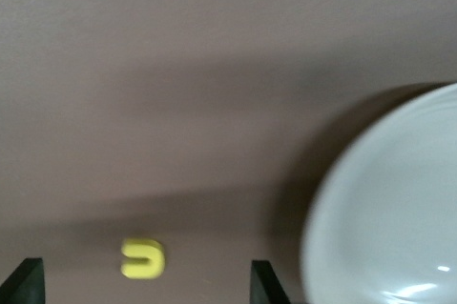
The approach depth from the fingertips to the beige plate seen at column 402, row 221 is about 2.7 in.
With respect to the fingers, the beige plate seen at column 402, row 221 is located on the right.
